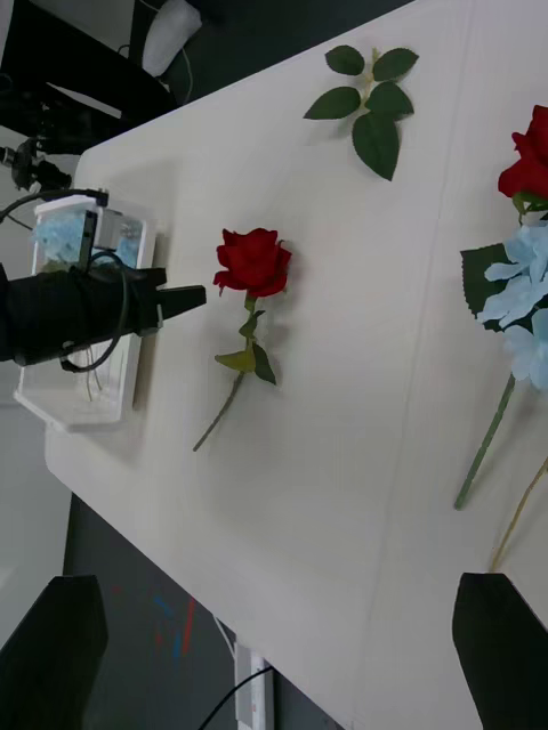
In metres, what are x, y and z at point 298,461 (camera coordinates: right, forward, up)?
(0.034, 0.506, -0.107)

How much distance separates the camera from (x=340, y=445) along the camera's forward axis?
1.534 ft

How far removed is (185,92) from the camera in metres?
2.053

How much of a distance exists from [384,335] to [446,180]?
0.151 meters

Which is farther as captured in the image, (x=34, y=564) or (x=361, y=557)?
(x=34, y=564)

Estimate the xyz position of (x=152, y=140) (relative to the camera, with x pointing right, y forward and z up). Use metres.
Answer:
(-0.201, 0.773, 0.393)

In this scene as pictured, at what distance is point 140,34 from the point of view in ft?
7.455

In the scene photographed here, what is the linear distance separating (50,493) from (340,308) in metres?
2.508

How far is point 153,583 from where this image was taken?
2002 mm

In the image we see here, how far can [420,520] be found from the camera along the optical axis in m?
0.403

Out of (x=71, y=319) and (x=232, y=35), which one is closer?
(x=71, y=319)

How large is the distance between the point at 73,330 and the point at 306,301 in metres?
0.248

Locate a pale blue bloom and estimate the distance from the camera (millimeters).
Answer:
(64, 234), 680 millimeters

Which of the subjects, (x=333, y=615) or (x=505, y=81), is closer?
(x=505, y=81)

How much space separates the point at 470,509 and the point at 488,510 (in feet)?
0.046

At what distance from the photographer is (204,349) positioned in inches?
25.02

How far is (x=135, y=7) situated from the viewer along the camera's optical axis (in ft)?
7.522

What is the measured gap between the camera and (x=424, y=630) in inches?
15.57
